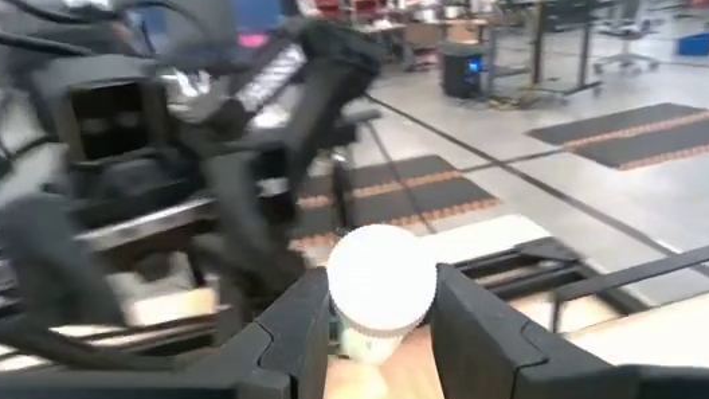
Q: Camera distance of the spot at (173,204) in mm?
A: 232
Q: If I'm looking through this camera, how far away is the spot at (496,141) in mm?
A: 3487
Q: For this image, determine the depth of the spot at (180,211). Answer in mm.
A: 229
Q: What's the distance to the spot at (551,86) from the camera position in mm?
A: 4394
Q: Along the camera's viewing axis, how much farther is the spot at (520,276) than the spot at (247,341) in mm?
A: 456
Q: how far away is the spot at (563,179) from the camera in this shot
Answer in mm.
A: 2746
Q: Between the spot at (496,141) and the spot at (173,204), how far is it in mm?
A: 3501
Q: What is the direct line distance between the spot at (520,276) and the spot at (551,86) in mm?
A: 4409
